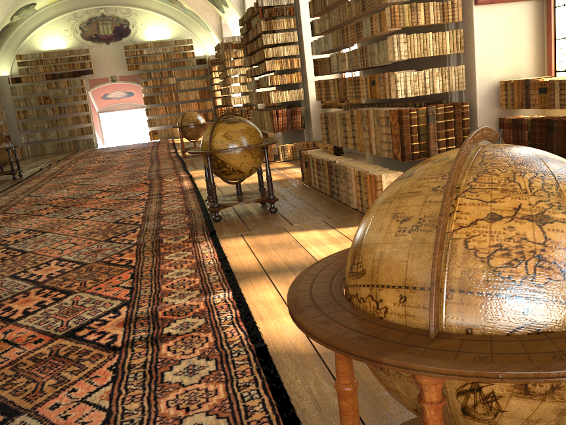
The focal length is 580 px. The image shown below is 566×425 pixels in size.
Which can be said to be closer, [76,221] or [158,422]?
[158,422]

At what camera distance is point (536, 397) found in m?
1.43

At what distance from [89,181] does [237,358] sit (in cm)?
1210

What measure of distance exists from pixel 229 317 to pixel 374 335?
3.00 metres

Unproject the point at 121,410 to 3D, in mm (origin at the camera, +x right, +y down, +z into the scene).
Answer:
(-886, 1083, 3188)

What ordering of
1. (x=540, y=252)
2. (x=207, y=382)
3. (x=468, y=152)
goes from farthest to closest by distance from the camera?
(x=207, y=382)
(x=468, y=152)
(x=540, y=252)

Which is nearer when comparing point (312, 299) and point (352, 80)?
point (312, 299)

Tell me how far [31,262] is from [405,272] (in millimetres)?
6241

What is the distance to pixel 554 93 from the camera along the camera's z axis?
19.0ft

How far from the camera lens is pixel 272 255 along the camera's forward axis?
19.7 ft

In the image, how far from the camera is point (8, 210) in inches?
443

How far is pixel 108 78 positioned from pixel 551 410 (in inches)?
1224

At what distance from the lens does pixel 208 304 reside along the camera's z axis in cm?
468

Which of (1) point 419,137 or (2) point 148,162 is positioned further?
(2) point 148,162

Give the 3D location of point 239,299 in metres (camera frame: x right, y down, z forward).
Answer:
(-0.35, 0.71, 4.73)

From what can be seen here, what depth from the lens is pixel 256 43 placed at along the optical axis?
15.0 meters

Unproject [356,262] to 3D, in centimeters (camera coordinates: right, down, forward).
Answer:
(22, 15, 173)

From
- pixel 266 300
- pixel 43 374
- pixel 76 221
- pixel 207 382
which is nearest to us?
pixel 207 382

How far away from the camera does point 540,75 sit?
6883 millimetres

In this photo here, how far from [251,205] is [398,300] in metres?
7.50

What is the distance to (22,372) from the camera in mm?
3844

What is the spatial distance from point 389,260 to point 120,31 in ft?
102

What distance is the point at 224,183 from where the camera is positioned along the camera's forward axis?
1179cm
